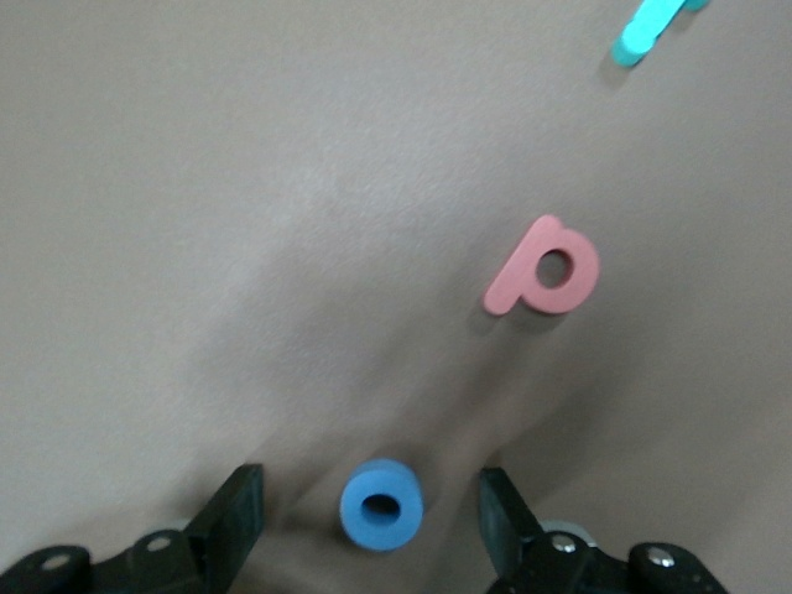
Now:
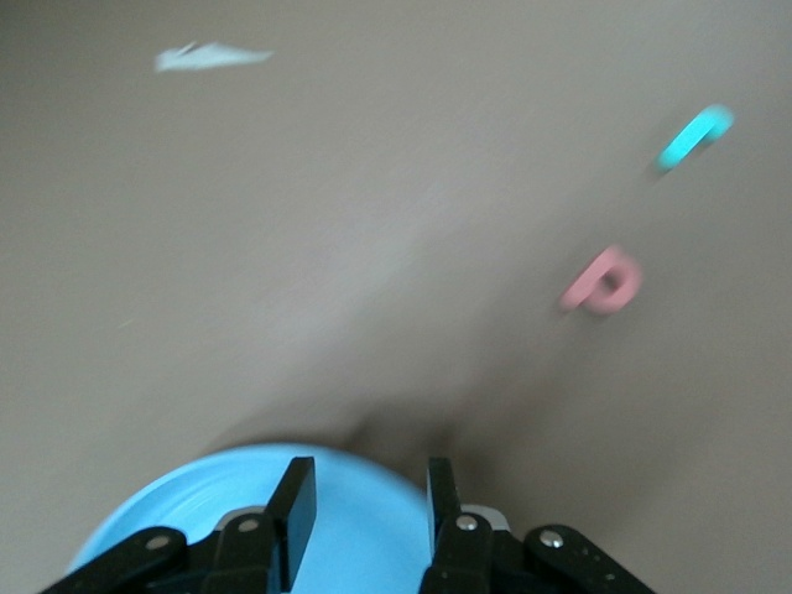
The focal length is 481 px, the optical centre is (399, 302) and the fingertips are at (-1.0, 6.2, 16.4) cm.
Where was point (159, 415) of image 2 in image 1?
out of view
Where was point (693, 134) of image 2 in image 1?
[666, 1]
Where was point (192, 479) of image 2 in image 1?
out of view
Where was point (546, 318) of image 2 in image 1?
[460, 337]
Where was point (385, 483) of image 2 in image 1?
out of view
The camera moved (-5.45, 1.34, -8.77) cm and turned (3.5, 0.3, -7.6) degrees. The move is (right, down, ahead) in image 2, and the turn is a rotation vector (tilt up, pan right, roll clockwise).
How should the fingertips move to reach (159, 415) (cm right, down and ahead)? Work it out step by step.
Same point in image 1: out of view, so can't triangulate
Depth: about 23.1 cm
Right of the camera: about -11.7 cm
Down from the camera: about 5.5 cm
Offset = (right, down, depth) - fingertips = (-11.7, 5.5, 23.1) - (-1.0, 6.2, 16.4) = (-10.7, -0.7, 6.7) cm
Between the fingers? no
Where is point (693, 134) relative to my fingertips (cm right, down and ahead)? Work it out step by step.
Same point in image 1: (666, 1)
Lens distortion: small
Corrected for the turn = (666, 1) rotated by (-3.5, -0.3, 7.6) degrees = (688, 77)
Shift in y = 77 - 134 = -57 px
Pixels from centre = 77 - 302 = -225 px
Depth = (focal length * move down - pixels from centre * move ahead) / shift = (481 * 1.34 - (-225) * (-8.77)) / (-57) = (644.54 - 1973.25) / (-57) = -1328.71 / (-57) = 23.3 cm
Right of the camera: about 14.4 cm
Down from the camera: about -8.2 cm
Offset = (right, down, depth) - fingertips = (14.4, -8.2, 23.3) - (-1.0, 6.2, 16.4) = (15.4, -14.4, 6.9) cm
Between the fingers? no
